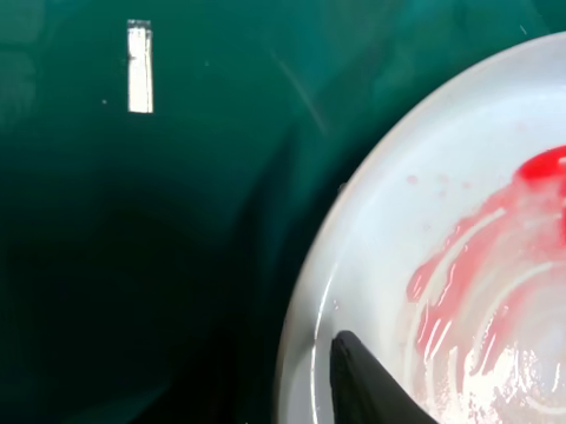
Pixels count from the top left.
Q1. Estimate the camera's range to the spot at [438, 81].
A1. It's roughly 107 mm from the lens.

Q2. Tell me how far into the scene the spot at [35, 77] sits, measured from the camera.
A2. Roughly 79 mm from the viewpoint.

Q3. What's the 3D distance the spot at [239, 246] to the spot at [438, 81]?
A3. Straight line: 72 mm.

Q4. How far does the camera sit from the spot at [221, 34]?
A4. 88 mm from the camera.

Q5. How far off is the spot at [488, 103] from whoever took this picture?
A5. Roughly 102 mm.

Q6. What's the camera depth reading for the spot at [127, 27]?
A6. I'd estimate 82 mm.

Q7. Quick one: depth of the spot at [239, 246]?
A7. It's 95 mm away.

